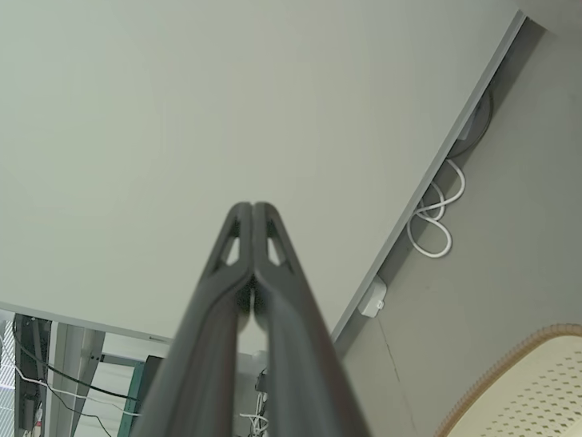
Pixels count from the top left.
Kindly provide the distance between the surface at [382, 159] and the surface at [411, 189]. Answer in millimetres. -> 97 mm.
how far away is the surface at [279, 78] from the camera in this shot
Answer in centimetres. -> 65.8 cm.
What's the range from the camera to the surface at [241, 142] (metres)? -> 0.713 m.
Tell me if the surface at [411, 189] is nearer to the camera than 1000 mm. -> Yep.
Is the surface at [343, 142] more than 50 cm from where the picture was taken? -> Yep.
